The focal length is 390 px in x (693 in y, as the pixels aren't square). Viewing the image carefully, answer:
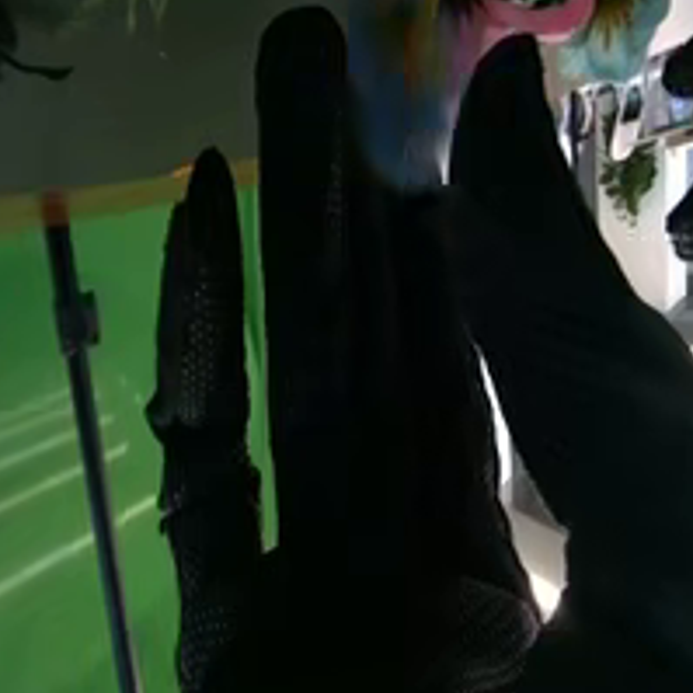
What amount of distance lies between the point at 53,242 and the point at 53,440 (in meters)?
0.841

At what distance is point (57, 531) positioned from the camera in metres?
1.050

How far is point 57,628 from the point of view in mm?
1067

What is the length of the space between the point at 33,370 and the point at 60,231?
816 millimetres

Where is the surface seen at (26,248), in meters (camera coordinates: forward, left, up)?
(0.972, 0.790, 0.135)

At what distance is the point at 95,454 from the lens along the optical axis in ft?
1.313

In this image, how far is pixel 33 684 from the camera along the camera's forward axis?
104.4 cm

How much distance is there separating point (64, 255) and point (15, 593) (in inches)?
37.25

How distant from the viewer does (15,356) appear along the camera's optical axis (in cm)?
97.4

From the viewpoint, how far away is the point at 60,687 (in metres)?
1.080

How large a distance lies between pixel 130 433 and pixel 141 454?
0.045 metres

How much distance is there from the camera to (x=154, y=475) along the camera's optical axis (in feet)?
3.822

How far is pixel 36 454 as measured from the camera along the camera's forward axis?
39.83 inches

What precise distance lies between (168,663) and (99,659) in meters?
0.187

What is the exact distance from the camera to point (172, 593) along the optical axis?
1.206 metres

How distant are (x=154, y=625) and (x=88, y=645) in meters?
0.168

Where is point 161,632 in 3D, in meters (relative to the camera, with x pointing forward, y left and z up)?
(1.194, 0.561, -0.489)

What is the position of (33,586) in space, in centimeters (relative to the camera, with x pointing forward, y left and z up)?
(102.8, 81.8, -35.3)
